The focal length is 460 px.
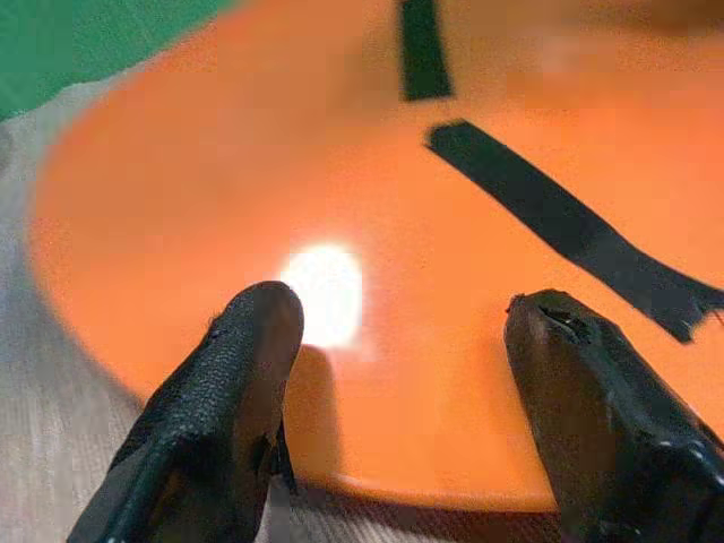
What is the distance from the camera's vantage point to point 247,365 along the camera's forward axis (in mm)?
69

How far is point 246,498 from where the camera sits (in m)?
0.068

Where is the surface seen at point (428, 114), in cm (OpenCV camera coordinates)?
(2.2, -5.4, 16.0)

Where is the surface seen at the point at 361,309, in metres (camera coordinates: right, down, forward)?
(-0.001, 0.010, 0.119)

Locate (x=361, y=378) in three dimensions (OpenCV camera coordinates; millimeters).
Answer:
(-1, 25, 107)

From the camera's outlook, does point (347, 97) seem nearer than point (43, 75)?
Yes

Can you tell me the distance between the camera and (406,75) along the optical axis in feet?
0.575

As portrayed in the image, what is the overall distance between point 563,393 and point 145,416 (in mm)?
64

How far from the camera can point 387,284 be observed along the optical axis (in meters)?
0.122

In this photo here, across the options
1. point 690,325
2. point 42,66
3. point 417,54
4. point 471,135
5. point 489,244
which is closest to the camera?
point 690,325

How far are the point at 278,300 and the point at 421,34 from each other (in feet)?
0.476

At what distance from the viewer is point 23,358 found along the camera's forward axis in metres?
0.139

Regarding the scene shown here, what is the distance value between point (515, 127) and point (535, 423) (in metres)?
0.098

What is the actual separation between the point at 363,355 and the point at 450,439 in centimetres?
2.8

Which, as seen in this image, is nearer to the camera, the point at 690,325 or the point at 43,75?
the point at 690,325

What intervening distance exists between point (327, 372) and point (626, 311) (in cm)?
7.1

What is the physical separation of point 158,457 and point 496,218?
0.336 feet

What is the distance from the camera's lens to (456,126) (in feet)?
0.506

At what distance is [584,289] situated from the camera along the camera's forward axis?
0.363 feet

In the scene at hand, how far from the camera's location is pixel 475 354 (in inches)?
4.14

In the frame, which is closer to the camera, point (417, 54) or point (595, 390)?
point (595, 390)

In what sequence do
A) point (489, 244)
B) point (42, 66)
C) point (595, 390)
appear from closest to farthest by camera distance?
point (595, 390) < point (489, 244) < point (42, 66)

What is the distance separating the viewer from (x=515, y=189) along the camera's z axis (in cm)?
13.4
